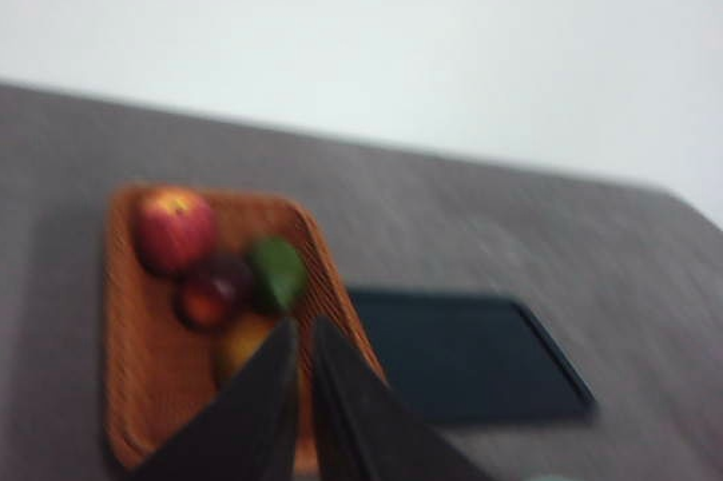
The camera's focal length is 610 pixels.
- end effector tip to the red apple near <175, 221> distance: 41 centimeters.
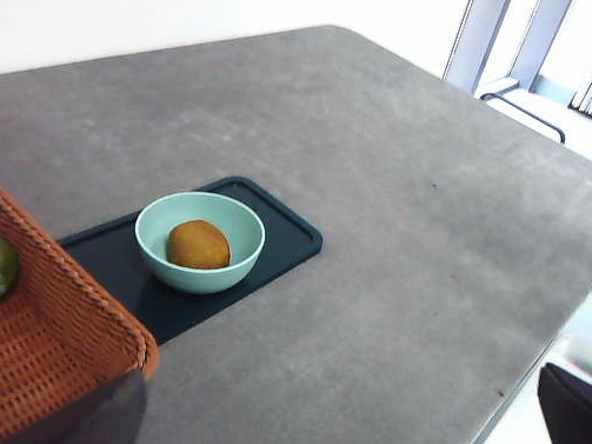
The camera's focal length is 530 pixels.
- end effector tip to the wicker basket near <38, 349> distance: 41 centimeters.
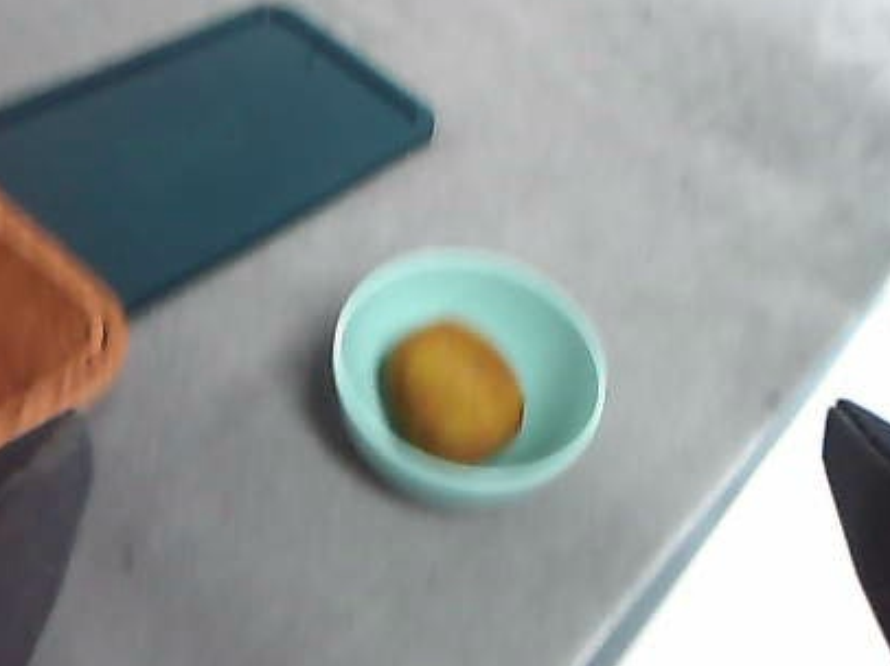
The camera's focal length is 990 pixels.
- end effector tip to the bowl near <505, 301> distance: 36 centimeters.
